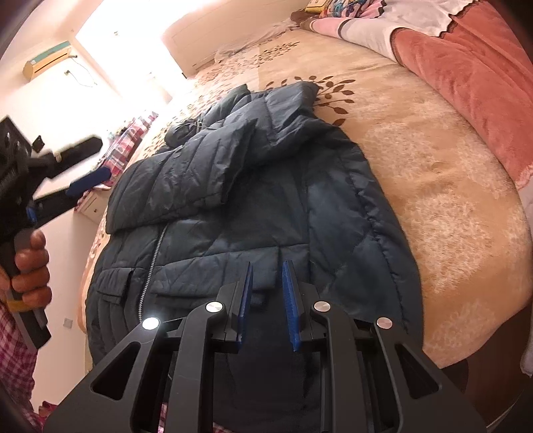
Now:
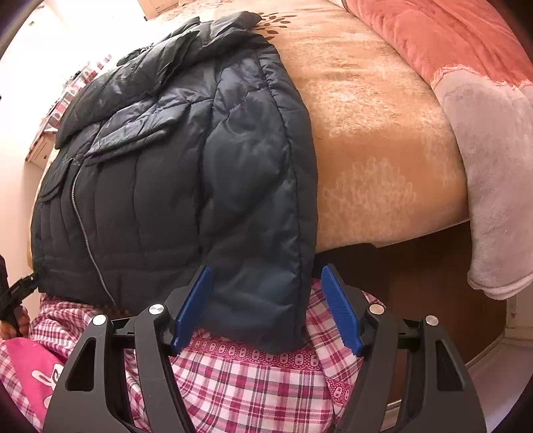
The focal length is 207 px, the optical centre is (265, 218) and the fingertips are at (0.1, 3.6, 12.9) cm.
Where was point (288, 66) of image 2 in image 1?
[378, 175]
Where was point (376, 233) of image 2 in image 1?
[456, 359]
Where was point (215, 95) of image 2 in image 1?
[310, 238]
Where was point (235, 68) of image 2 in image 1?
[323, 187]
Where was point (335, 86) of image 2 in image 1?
[434, 207]
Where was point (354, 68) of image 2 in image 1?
[444, 168]
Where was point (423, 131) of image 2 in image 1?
[510, 253]
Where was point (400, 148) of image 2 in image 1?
[491, 284]
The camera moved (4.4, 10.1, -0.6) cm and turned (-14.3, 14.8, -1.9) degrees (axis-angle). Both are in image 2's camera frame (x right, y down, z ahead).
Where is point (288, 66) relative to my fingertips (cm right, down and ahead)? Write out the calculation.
Same point in image 1: (378, 175)
Lens distortion: too large to triangulate
Estimated depth: about 21.1 cm
Right of the camera: about 3.0 cm
Down from the camera: about -19.5 cm
Offset = (right, down, depth) - fingertips = (3.0, -19.5, 21.1) - (0.1, 3.6, 12.9) = (2.9, -23.1, 8.2) cm
Would the fingertips close on that exact spot? no
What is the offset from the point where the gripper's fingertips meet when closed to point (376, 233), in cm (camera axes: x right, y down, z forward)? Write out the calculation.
Same point in image 1: (456, 359)
Lens distortion: too large to triangulate
Estimated depth: about 18.5 cm
Right of the camera: about 11.1 cm
Down from the camera: about 1.5 cm
Offset = (right, down, depth) - fingertips = (11.1, 1.5, 18.5) - (0.1, 3.6, 12.9) = (11.0, -2.1, 5.6) cm
Would the fingertips close on that exact spot? no
